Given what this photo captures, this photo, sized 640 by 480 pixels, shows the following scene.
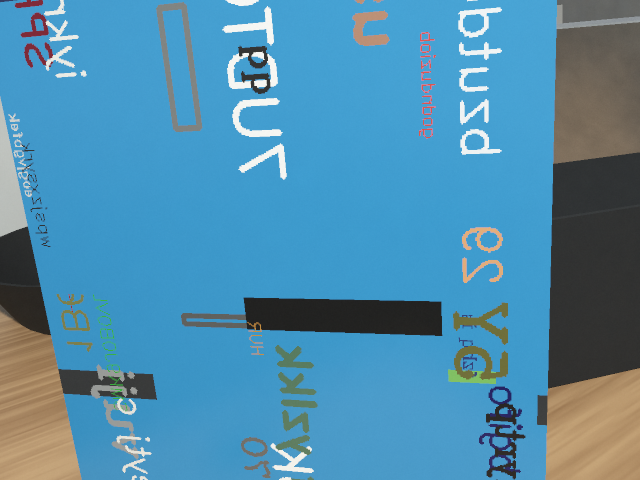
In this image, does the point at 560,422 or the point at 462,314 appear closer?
the point at 462,314

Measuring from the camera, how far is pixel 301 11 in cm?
16.4

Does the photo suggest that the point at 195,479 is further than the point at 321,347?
Yes

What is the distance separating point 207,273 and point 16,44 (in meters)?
0.086

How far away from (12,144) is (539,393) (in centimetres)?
17.2

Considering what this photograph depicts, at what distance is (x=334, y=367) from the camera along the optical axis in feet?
0.630

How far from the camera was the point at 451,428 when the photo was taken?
188 millimetres

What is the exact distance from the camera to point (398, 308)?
0.181 metres

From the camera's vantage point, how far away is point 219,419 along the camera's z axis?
0.208 m

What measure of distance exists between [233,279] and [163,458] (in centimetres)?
7.3

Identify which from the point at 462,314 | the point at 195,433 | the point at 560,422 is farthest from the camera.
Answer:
the point at 560,422

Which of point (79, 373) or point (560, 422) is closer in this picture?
point (79, 373)

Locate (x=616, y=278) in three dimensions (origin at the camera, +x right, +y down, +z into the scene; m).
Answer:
(0.145, 0.019, 0.314)

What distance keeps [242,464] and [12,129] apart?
128 mm

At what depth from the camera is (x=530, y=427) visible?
0.182 m

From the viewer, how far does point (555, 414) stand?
299mm

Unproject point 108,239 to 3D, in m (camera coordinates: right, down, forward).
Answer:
(-0.065, 0.000, 0.198)

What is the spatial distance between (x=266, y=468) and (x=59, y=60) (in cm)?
14.0

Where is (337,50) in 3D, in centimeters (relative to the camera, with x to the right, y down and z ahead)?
(0.4, -4.9, 16.5)

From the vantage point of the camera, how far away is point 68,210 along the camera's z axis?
19.9cm

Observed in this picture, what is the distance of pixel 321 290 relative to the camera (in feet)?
0.609

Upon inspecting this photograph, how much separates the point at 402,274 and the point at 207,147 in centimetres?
6.5

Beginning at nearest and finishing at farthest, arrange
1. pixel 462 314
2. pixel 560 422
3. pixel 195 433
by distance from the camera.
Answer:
pixel 462 314, pixel 195 433, pixel 560 422
